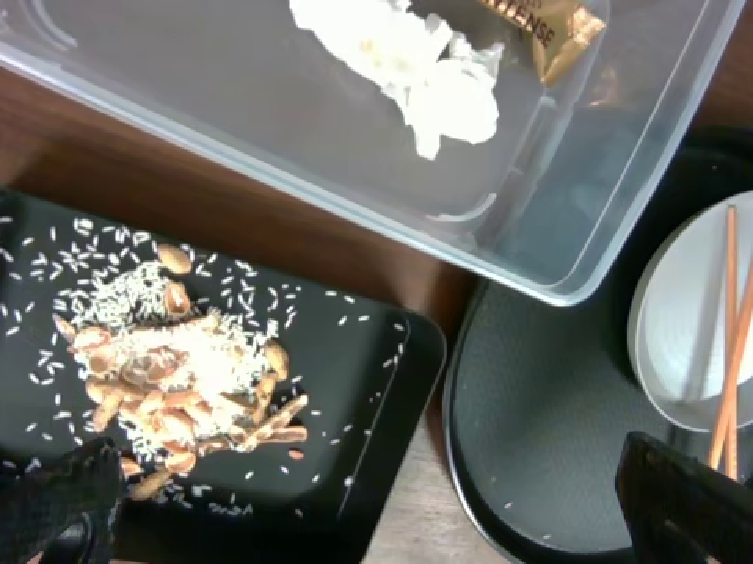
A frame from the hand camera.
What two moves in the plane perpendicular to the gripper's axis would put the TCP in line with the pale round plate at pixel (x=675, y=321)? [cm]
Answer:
right 22.6 centimeters and down 12.1 centimeters
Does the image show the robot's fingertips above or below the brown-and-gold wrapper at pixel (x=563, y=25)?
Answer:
below
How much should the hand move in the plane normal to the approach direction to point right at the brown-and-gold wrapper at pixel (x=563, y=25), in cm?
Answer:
right 10.5 centimeters and up 7.7 centimeters
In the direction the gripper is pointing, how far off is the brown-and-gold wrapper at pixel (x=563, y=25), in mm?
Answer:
roughly 244 millimeters
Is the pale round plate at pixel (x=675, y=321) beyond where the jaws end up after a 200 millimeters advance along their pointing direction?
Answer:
yes
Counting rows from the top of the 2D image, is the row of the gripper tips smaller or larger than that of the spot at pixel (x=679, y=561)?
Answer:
smaller
